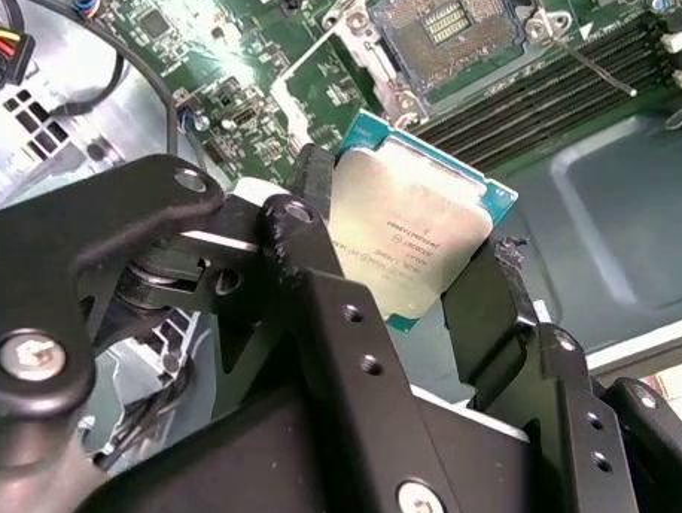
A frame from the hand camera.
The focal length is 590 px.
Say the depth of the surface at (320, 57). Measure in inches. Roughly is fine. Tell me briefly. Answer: Roughly 11 inches.
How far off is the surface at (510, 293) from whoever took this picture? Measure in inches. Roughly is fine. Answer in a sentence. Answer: I'd say 5 inches.
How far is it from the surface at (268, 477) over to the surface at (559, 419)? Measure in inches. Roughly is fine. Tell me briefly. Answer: 2 inches
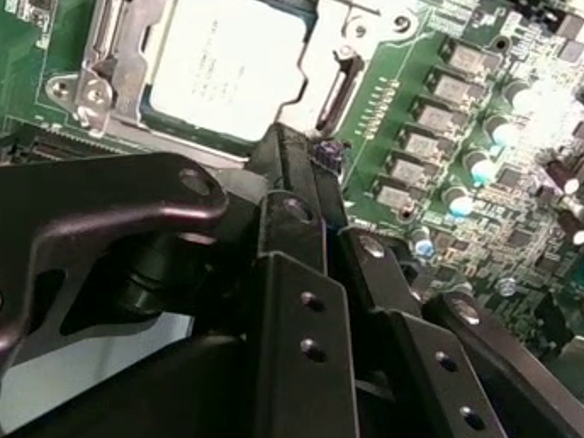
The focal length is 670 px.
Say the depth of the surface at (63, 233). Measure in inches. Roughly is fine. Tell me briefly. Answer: Roughly 3 inches.
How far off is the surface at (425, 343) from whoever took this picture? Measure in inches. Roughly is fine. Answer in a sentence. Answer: I'd say 4 inches.
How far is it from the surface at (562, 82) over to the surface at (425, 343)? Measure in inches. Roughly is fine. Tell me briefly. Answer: 6 inches
